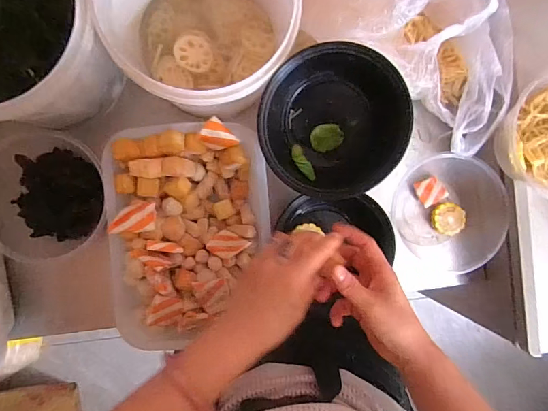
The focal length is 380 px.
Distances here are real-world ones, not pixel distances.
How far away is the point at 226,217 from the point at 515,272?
0.423 meters

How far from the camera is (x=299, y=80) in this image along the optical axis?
1.571 feet

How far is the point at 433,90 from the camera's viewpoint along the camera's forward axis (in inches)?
18.73

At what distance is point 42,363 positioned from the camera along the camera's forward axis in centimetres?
135.3

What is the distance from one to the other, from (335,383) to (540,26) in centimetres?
57.3

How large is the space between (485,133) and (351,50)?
0.223m

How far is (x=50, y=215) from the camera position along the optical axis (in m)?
0.547

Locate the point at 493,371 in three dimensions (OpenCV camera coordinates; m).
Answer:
(0.921, 0.696, 1.591)

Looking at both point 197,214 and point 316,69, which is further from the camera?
point 197,214

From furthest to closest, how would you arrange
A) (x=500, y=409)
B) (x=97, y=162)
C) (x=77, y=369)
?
1. (x=500, y=409)
2. (x=77, y=369)
3. (x=97, y=162)

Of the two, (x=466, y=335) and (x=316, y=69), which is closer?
(x=316, y=69)

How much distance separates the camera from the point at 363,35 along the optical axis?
45.4 cm

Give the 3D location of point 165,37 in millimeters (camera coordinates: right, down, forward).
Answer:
(-151, -236, 536)

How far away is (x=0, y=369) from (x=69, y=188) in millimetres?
1091

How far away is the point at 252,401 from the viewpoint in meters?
0.412

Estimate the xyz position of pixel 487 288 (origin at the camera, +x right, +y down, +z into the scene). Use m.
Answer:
(0.344, 0.133, 0.609)

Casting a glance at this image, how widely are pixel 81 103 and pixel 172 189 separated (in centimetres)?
15.2

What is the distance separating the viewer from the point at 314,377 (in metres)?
0.421

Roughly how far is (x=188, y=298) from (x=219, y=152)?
0.201 m

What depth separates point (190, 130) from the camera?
521 mm

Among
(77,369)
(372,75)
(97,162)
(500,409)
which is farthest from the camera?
(500,409)

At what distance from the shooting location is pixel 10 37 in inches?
18.06

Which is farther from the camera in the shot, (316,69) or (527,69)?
(527,69)
